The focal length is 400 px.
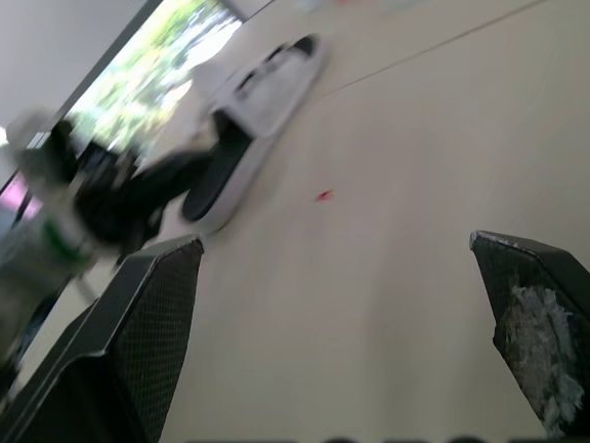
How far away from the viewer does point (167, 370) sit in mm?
76

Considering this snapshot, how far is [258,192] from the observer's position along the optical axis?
39.3cm

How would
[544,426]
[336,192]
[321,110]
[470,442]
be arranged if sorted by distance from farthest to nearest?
[321,110] → [336,192] → [544,426] → [470,442]

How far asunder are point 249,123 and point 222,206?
91 millimetres

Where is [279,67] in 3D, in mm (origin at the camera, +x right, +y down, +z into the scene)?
(-17, -165, 424)

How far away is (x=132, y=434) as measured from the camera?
6.5 cm

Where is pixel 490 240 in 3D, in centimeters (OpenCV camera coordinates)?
(4.5, 0.4, 9.1)

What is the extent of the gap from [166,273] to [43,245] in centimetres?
31.7

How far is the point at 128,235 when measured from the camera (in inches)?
13.35

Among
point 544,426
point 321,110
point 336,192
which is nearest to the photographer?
point 544,426

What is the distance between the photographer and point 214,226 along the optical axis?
1.344 ft

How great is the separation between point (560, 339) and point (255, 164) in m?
0.372

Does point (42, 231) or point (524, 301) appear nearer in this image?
point (524, 301)

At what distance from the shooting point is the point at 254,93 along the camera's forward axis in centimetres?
41.7

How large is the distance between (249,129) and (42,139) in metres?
0.189

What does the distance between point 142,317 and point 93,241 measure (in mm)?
297

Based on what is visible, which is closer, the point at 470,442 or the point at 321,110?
the point at 470,442

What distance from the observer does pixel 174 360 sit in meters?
0.080

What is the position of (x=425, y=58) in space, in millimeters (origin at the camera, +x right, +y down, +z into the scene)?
(103, -128, 309)

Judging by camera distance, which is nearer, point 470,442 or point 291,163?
point 470,442

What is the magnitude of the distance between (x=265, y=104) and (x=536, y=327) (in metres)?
0.386

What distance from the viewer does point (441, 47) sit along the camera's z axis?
302 mm

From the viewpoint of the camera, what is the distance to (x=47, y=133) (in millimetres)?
300
